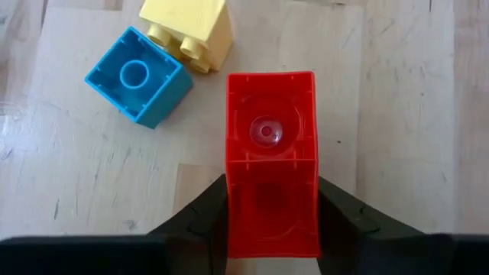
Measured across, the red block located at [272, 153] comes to 3.1 cm.
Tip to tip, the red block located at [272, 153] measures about 6.5 cm.
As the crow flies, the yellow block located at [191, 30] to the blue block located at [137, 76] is 3.4 cm.
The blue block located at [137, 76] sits 11.2 cm from the camera.
